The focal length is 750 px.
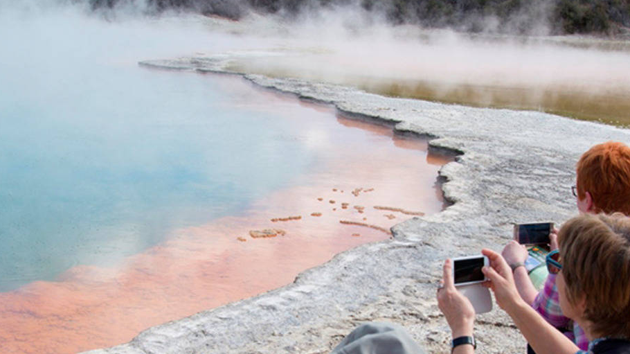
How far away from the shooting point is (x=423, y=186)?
6.07m

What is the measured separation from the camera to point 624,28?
3669 cm

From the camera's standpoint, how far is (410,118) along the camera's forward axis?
858 centimetres

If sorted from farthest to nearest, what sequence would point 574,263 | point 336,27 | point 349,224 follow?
point 336,27
point 349,224
point 574,263

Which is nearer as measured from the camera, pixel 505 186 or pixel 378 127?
pixel 505 186

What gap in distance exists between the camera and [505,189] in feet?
17.7

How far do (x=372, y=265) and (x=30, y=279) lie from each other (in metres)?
1.87

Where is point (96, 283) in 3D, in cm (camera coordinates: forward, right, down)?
(404, -117, 57)

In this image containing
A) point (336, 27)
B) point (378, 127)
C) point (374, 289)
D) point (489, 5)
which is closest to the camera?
point (374, 289)

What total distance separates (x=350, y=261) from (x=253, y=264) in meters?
0.74

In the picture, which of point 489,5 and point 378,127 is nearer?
point 378,127

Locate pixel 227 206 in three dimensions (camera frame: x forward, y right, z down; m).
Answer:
(5.51, -0.64, 0.22)

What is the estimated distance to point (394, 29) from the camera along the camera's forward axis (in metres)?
31.5

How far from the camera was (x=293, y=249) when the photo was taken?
4591 mm

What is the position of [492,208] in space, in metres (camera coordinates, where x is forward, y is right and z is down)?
(4.88, 1.15, 0.20)

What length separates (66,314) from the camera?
143 inches

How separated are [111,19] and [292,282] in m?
24.9

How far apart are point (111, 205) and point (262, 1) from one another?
91.0ft

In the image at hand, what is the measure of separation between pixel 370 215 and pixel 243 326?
91.6 inches

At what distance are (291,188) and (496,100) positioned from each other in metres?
6.13

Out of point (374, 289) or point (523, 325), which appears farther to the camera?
point (374, 289)

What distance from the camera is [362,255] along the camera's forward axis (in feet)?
12.9

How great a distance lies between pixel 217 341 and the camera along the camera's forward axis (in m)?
2.93
